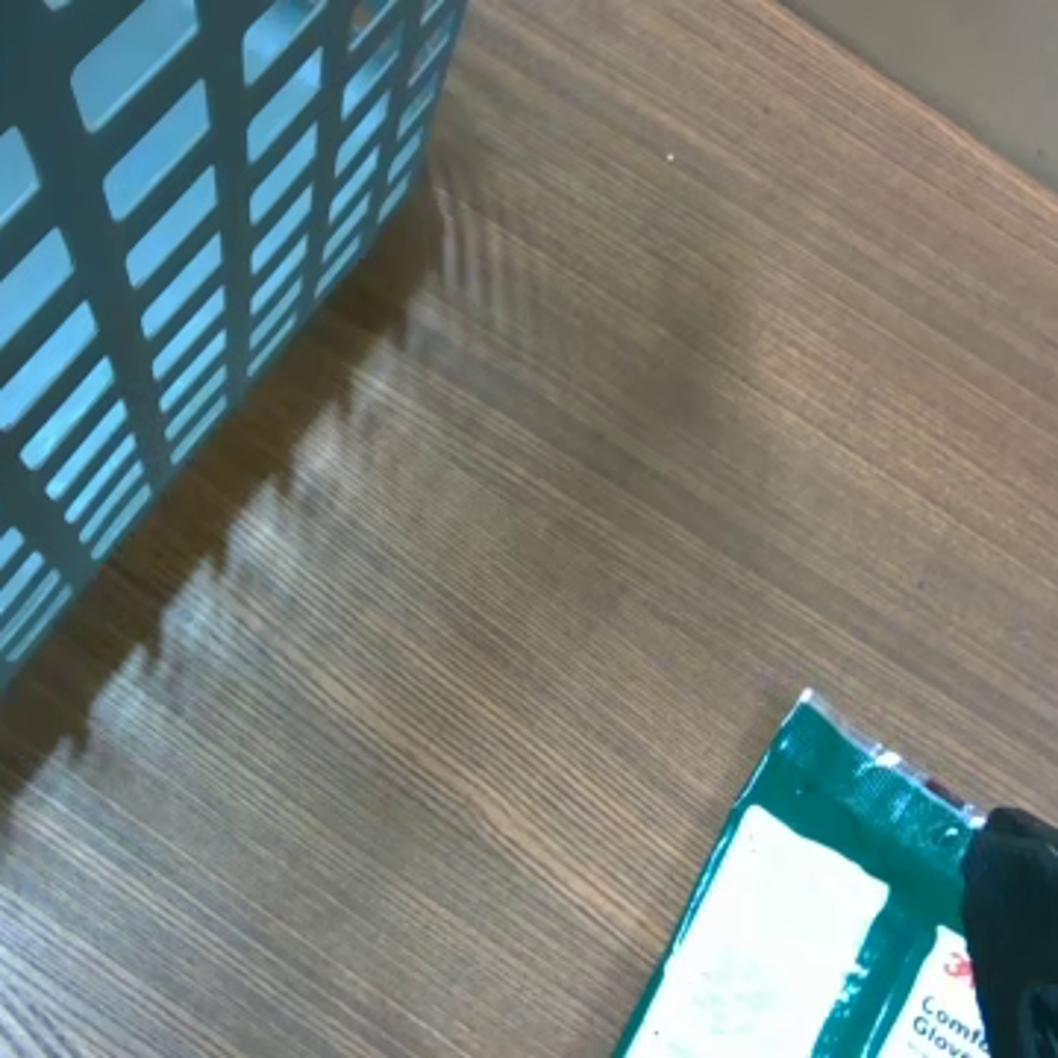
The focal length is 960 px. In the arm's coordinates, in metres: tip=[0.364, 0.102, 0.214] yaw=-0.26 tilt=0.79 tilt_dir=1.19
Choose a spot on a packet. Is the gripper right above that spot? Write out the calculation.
Packet: at (818, 968)
Spot straight below the gripper: (385, 861)
Offset right in the picture ≈ 0.146 m
Offset up in the picture ≈ -0.032 m
Picture right, in the arm's axes = (cos(yaw), sin(yaw)) = (cos(-0.26), sin(-0.26)) = (0.966, -0.257)
Picture up, in the arm's axes = (-sin(yaw), cos(yaw)) = (0.257, 0.966)
Move = offset right * picture right + offset up * picture up = 0.146 * (0.966, -0.257) + (-0.032) * (0.257, 0.966) = (0.133, -0.068) m
Target = tip + move = (0.364, 0.102) + (0.133, -0.068) = (0.497, 0.034) m
Length of the move = sqrt(0.133^2 + (-0.068)^2) = 0.149 m
Lined up (within 0.02 m)? 0.149 >= 0.02, so no
